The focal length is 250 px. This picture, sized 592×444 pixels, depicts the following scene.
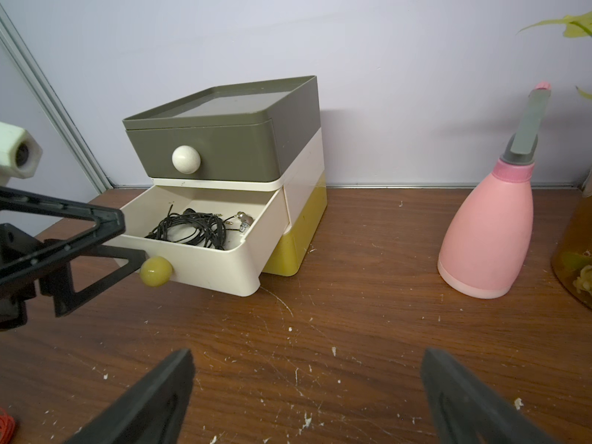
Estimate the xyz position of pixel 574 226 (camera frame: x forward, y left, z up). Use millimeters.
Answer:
(290, -329, -5)

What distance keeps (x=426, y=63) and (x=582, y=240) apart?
318mm

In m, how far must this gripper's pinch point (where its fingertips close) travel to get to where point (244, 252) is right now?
0.159

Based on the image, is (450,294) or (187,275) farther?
(450,294)

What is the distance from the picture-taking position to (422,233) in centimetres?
40.9

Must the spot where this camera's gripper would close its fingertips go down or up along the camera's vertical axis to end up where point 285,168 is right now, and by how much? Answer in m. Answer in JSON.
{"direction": "up", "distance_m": 0.111}

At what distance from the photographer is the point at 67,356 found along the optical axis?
32.9 cm

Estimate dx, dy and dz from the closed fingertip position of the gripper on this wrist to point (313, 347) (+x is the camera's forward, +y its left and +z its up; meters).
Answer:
(0.191, -0.020, -0.084)

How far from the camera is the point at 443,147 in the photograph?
473 mm

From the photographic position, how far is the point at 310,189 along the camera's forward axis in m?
0.401

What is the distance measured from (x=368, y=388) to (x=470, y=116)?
1.469ft

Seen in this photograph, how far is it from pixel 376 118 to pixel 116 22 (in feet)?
1.794

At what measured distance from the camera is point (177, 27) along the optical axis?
479 mm

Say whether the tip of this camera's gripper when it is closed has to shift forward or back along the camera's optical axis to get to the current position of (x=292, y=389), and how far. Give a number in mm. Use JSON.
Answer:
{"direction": "forward", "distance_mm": 160}

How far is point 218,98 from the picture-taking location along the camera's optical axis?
1.412ft

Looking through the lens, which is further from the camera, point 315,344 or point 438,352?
point 315,344

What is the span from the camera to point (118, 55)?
0.538 meters

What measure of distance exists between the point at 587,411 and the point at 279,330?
0.938ft

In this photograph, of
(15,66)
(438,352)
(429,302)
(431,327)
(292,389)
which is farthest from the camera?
(15,66)

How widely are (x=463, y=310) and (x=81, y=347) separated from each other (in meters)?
0.494

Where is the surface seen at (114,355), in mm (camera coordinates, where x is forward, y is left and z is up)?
(319, 233, -160)

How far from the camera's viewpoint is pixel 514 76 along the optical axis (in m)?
0.396

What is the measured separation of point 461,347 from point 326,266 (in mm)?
184

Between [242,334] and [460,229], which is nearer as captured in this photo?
[460,229]

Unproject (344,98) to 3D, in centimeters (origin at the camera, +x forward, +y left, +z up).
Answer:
(47.3, -9.2, 21.8)

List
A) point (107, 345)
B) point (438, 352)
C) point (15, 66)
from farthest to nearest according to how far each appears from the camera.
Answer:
point (15, 66) > point (107, 345) > point (438, 352)

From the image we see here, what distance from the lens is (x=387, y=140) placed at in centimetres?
49.3
